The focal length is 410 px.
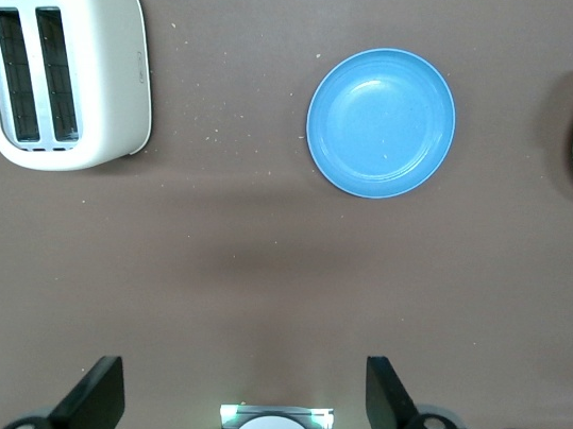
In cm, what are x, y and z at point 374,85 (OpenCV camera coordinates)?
(11.8, -17.3, 55.3)

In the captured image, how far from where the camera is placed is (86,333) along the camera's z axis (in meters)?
0.68

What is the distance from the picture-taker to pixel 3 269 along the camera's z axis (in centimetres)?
64.0

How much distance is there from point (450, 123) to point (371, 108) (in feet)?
0.35

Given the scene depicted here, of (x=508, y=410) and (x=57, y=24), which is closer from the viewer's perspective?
(x=57, y=24)

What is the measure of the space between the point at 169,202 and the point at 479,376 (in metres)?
0.58

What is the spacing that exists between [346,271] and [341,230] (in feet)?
0.22

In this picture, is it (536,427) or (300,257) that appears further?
(536,427)

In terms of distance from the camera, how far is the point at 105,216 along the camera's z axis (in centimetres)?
61.5

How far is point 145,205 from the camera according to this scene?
0.61 m

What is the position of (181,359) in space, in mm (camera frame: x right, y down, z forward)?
(-177, 244, 689)

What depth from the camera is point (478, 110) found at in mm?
572

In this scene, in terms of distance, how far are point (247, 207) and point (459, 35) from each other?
1.217 feet

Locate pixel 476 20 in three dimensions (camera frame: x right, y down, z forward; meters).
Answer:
(0.248, -0.253, 0.538)

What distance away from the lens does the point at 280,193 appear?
60.5cm

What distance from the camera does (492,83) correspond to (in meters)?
0.56

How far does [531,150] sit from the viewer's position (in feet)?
1.93

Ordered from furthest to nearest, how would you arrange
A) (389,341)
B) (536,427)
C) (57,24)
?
1. (536,427)
2. (389,341)
3. (57,24)

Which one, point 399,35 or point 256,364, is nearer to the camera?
point 399,35

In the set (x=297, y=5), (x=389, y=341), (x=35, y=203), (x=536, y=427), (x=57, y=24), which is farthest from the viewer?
(x=536, y=427)

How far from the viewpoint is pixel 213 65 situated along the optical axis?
55.2 centimetres

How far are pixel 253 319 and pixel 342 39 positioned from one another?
438 mm

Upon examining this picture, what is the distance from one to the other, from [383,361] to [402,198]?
19.27 inches
